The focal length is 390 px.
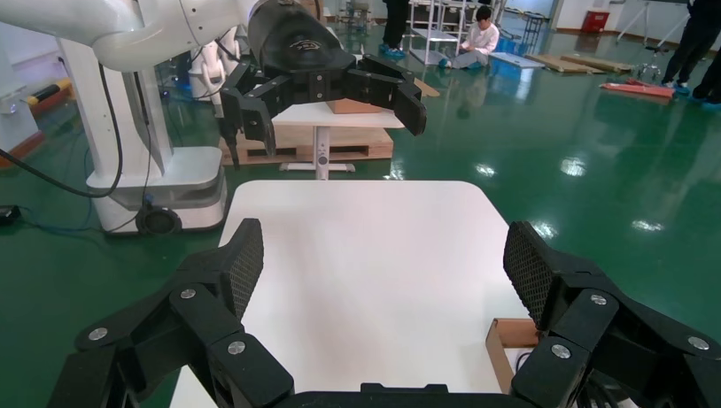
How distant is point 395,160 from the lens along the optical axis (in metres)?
2.545

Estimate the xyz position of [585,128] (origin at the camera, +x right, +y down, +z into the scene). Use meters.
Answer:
(1.760, -0.588, 2.995)

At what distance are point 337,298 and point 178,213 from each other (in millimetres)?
1366

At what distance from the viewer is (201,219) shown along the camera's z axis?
5.788 feet

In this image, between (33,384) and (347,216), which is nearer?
(347,216)

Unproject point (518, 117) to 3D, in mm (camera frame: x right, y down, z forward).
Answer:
(1306, -718, 3185)

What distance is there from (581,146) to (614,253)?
1.220 metres

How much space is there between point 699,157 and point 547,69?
7.347ft

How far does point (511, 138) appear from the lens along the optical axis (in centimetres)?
282.9

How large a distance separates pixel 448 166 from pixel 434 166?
9.1 cm

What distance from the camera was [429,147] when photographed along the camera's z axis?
271.8 cm

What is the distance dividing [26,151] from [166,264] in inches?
62.94

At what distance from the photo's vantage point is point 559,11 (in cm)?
553.8

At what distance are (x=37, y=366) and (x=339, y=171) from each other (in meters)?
1.556

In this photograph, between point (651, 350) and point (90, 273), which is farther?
point (90, 273)

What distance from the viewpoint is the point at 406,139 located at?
2.833m

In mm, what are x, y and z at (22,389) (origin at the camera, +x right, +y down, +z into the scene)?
(-1004, 553, 1139)

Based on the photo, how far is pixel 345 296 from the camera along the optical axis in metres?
0.607

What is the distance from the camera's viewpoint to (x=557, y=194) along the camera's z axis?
7.208 feet

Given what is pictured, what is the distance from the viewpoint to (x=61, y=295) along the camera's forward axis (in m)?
1.445

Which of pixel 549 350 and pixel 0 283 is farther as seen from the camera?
pixel 0 283

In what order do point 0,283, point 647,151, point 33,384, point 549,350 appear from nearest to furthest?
point 549,350 < point 33,384 < point 0,283 < point 647,151

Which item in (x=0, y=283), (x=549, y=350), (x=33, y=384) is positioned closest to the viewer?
(x=549, y=350)
